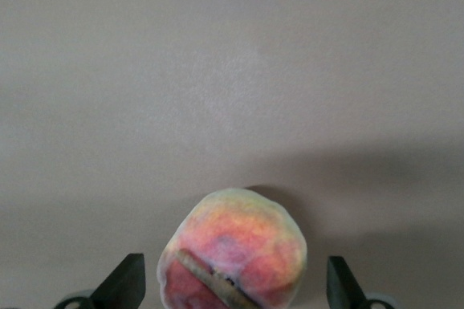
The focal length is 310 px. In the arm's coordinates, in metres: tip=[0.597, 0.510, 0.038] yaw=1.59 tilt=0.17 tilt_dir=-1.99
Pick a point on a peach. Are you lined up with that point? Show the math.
Peach: at (230, 269)
Spot straight below the gripper: (238, 262)
Offset right in the image ≈ 0.002 m
Offset up in the image ≈ 0.007 m (as if seen from straight overhead; perspective puts the point's pixel below the landing spot)
Image right, in the arm's axes = (cos(yaw), sin(yaw)) = (cos(1.59), sin(1.59)) = (-0.019, 1.000)
Image up, in the arm's axes = (-sin(yaw), cos(yaw)) = (-1.000, -0.019)
Move = offset right × image right + offset up × image up = 0.002 × (-0.019, 1.000) + 0.007 × (-1.000, -0.019) = (-0.007, 0.002) m
Goal = tip + move = (0.597, 0.510) + (-0.007, 0.002) = (0.590, 0.512) m
Length of the move = √((-0.007)² + 0.002²) = 0.007 m
Lined up (within 0.02 m)? 0.007 < 0.02, so yes
